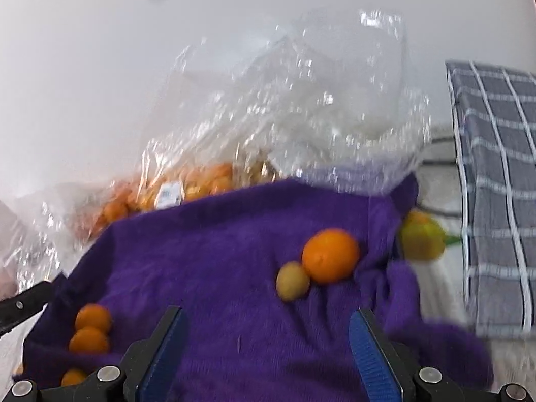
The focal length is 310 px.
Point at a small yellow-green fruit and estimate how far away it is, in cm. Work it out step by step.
Location: (292, 280)
Endpoints: (281, 266), (300, 297)
Size in the image = √((300 - 281)² + (297 - 266)²) = 36 px
Physical size ≈ 2.5 cm
Depth = focal length · physical size / size in the image = 310 · 2.5 / 36 = 21.5 cm
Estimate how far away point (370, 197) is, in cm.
24.1
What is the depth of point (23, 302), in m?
0.183
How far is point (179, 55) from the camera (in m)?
0.417
